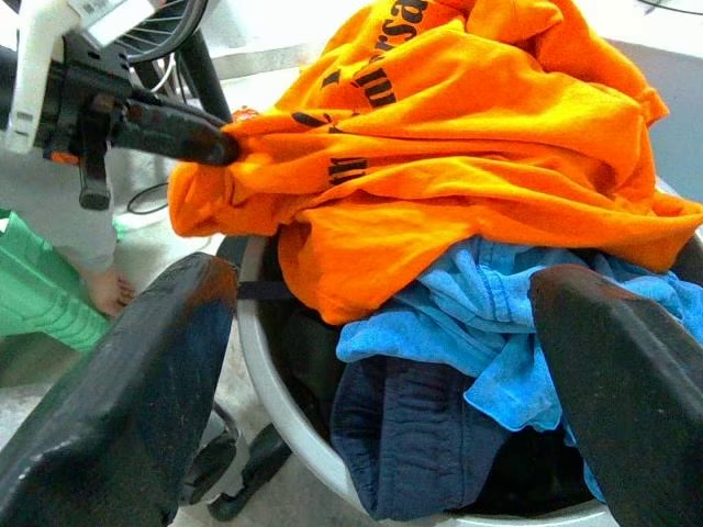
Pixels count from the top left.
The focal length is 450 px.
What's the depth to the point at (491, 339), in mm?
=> 228 millimetres
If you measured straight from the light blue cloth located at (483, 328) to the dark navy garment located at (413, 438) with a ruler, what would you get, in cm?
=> 6.9 centimetres
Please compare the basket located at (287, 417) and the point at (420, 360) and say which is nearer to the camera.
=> the point at (420, 360)
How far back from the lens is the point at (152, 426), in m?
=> 0.062 metres
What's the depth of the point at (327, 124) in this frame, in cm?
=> 25.2 centimetres
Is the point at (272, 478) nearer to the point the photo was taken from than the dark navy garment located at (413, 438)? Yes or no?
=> no
